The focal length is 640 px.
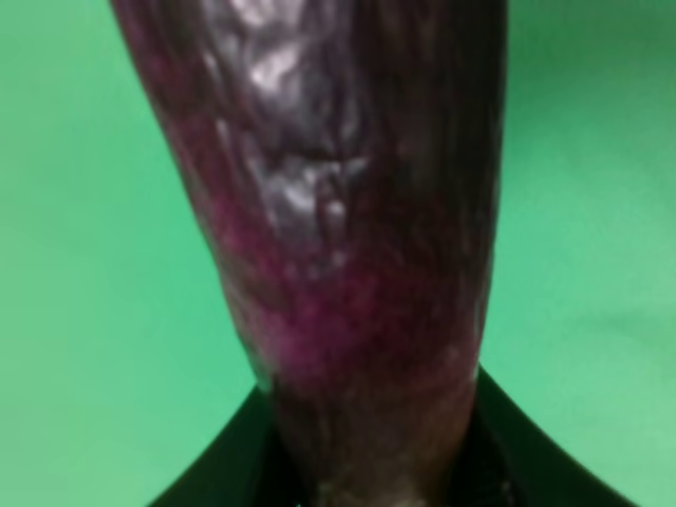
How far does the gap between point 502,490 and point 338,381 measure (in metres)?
0.025

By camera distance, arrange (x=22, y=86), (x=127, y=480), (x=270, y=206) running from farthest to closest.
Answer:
1. (x=127, y=480)
2. (x=22, y=86)
3. (x=270, y=206)

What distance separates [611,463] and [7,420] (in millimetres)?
289

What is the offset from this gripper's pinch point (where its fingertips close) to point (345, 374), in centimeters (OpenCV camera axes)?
(-0.3, -1.7, -5.3)

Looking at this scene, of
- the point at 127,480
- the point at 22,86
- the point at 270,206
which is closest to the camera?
the point at 270,206

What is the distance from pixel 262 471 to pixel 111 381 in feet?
0.834

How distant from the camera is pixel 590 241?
29.5cm

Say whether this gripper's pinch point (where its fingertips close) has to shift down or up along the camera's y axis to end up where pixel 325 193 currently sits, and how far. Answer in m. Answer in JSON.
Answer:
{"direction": "up", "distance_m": 0.036}

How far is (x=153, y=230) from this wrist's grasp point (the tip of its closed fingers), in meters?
0.199

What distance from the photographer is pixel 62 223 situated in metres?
0.294

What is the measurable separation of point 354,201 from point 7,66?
0.919ft

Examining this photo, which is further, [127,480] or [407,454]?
[127,480]

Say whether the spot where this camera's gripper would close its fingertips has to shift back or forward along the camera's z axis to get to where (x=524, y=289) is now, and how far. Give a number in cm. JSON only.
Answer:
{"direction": "forward", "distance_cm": 17.5}

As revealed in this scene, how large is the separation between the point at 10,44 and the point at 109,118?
52 millimetres

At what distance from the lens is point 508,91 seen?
0.934 ft

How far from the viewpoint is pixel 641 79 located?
0.284 meters

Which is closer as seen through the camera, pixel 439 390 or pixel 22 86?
pixel 439 390

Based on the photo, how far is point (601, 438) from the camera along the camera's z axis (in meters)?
0.308

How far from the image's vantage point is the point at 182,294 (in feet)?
0.985

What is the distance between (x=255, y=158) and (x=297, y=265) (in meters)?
0.011

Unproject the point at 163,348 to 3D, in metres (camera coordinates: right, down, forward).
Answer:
(-0.085, 0.043, 0.304)

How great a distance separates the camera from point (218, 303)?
301 millimetres

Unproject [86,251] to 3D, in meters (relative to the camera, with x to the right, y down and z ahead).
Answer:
(-0.119, -0.003, 0.297)

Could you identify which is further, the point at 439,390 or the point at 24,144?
the point at 24,144

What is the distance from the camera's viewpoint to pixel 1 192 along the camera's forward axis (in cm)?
29.2

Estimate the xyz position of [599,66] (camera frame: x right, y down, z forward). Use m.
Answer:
(0.112, -0.084, 0.283)

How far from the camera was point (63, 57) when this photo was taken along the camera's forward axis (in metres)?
0.283
